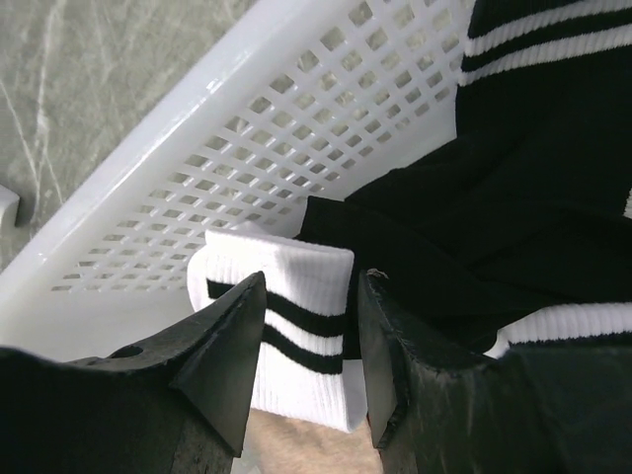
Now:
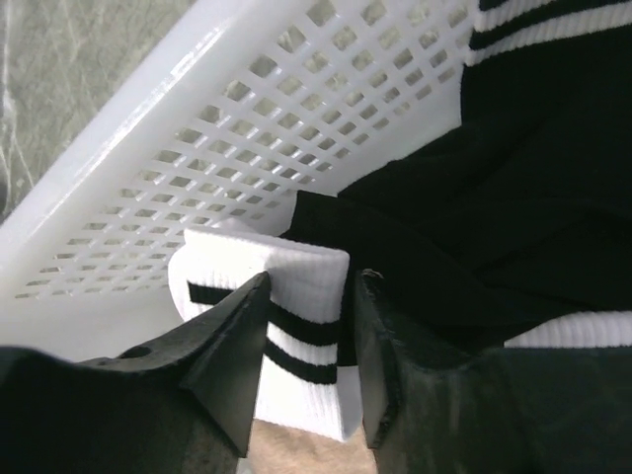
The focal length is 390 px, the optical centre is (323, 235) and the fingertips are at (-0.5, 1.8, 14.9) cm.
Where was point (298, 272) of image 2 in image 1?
[306, 269]
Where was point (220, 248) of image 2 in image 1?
[237, 247]
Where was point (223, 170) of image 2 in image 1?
[243, 176]
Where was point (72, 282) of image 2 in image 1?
[102, 279]
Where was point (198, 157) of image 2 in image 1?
[223, 162]
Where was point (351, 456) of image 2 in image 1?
[355, 449]
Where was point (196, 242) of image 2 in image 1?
[215, 242]
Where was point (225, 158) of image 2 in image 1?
[246, 164]
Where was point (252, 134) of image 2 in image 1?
[270, 143]
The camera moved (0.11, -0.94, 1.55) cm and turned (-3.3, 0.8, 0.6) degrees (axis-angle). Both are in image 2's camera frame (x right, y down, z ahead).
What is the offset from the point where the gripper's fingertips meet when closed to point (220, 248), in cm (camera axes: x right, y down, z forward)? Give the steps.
Same point in image 1: (237, 247)
Lens distortion: small
With the camera's turn undone = (237, 247) rotated by (3.3, -0.8, -0.6) degrees = (231, 225)
Shift in y = 225 - 248 = -23 px
Pixels from centre = 225 - 235 = -10 px
Depth = (focal length * move down - pixels from centre * move ahead) / shift = (390 * (-0.94) - (-10) * 1.55) / (-23) = (-366.6 - (-15.5)) / (-23) = -351.1 / (-23) = 15.3 cm
Right of the camera = (x - centre x) * depth / focal length = (220 - 323) * 15.3 / 390 = -4.0 cm
Down from the camera = (y - centre y) * depth / focal length = (248 - 235) * 15.3 / 390 = 0.5 cm
Offset = (right, down, depth) - fingertips = (-4.0, 0.5, 15.3) - (-0.5, 1.8, 14.9) = (-3.5, -1.3, 0.4) cm
Between the fingers? maybe
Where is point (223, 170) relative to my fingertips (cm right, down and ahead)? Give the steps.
Same point in image 1: (243, 176)
Lens distortion: small
With the camera's turn undone = (243, 176) rotated by (3.3, -0.8, -0.6) degrees = (236, 153)
Shift in y = 153 - 170 = -17 px
Pixels from centre = 153 - 235 = -82 px
Depth = (focal length * move down - pixels from centre * move ahead) / shift = (390 * (-0.94) - (-82) * 1.55) / (-17) = (-366.6 - (-127.1)) / (-17) = -239.5 / (-17) = 14.1 cm
Right of the camera = (x - centre x) * depth / focal length = (223 - 323) * 14.1 / 390 = -3.6 cm
Down from the camera = (y - centre y) * depth / focal length = (170 - 235) * 14.1 / 390 = -2.4 cm
Offset = (right, down, depth) - fingertips = (-3.6, -2.4, 14.1) - (-0.5, 1.8, 14.9) = (-3.1, -4.2, -0.8) cm
Between the fingers? no
